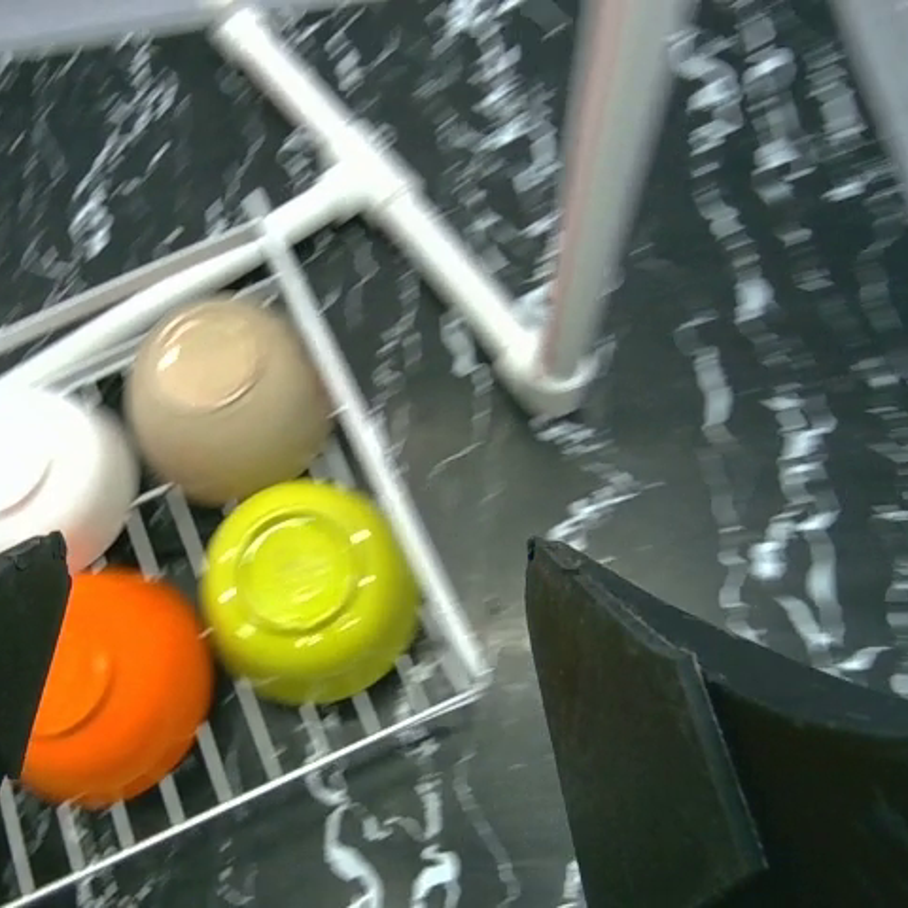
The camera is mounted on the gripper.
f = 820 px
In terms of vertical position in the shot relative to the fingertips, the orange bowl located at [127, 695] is further down.
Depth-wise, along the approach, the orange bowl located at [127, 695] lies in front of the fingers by 7.5 cm.
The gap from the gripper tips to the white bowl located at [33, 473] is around 29.6 cm.
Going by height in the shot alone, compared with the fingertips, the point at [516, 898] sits lower.
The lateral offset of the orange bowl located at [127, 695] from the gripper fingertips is 8.3 cm to the left.
